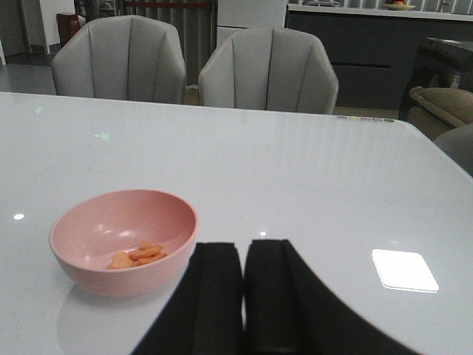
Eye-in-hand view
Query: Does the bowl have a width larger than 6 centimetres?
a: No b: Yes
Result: b: Yes
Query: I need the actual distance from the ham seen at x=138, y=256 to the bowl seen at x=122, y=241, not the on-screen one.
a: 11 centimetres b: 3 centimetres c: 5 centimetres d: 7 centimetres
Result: b: 3 centimetres
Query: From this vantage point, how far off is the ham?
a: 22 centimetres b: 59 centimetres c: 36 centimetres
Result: c: 36 centimetres
